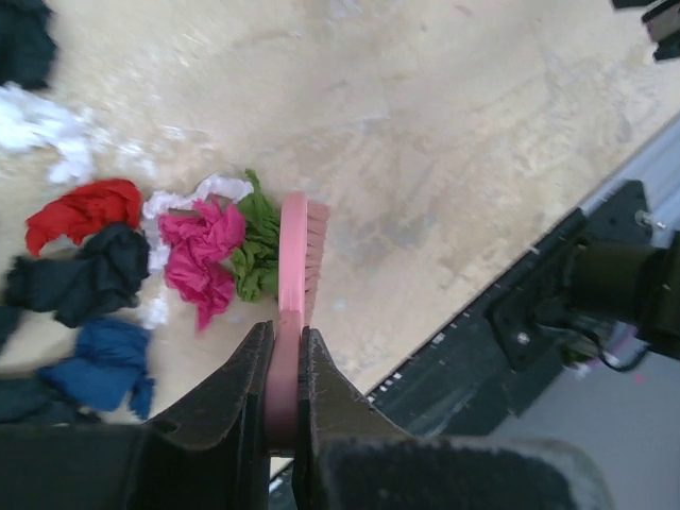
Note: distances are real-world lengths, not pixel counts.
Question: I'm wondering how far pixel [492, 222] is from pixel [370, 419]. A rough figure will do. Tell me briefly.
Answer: From pixel [370, 419] to pixel [492, 222] it is 30 centimetres.

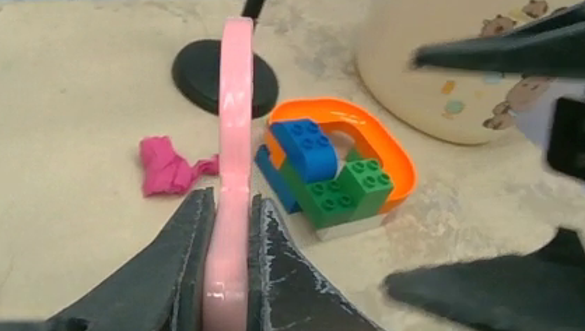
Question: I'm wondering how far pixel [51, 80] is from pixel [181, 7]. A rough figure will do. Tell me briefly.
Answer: From pixel [181, 7] to pixel [51, 80] it is 21 centimetres.

